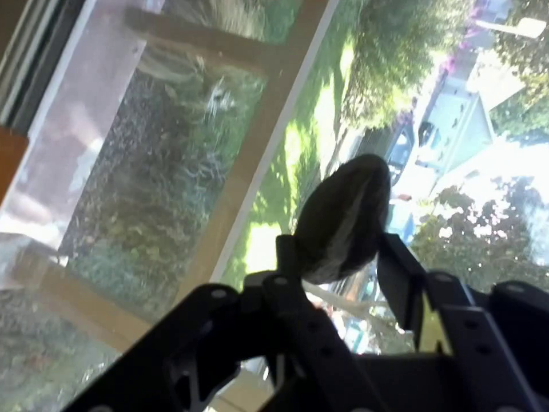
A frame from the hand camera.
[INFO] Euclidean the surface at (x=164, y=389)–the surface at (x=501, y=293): 3.7 inches.
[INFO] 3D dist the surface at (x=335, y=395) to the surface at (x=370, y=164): 3.5 inches.
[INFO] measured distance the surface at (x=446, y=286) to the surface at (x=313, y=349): 2.1 inches.
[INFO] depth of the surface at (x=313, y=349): 3.5 inches.
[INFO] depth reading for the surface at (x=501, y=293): 4.7 inches.
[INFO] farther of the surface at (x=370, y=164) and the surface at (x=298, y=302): The surface at (x=370, y=164).
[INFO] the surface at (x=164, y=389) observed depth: 3.3 inches.
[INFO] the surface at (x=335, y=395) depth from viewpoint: 2.9 inches.
